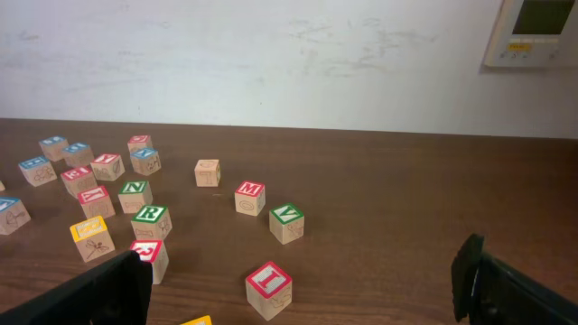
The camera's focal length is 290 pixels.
camera-to-point at [225, 271] distance:
302 mm.
distance between the point at [225, 271] and the point at [531, 120]:
678 mm.
camera depth of the point at [532, 208]:
401 mm.
the point at [532, 208] distance from the point at [560, 292]:
151 mm.
